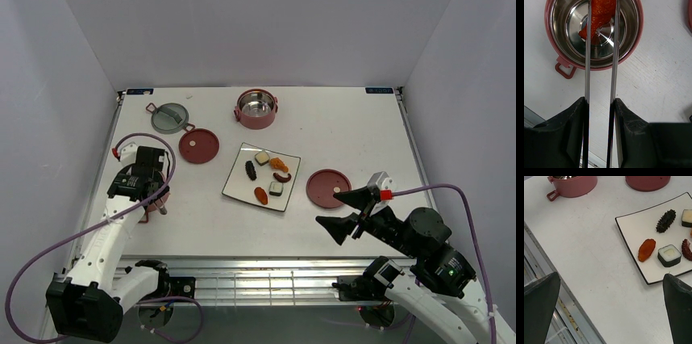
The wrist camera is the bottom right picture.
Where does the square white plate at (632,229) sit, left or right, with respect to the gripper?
Relative to the gripper, the square white plate at (632,229) is on the right.
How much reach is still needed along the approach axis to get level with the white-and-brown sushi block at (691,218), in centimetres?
The approach-axis offset between the TCP and the white-and-brown sushi block at (691,218) is 29.8 centimetres.
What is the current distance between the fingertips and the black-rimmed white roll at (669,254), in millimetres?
The distance separating the black-rimmed white roll at (669,254) from the fingertips is 307 millimetres.
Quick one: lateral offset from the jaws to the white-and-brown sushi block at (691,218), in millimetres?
To line the gripper up with the white-and-brown sushi block at (691,218), it needs to move 179 millimetres to the right.
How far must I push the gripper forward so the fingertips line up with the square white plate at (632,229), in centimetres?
The remaining forward travel before the fingers are even with the square white plate at (632,229) is 29.5 centimetres.
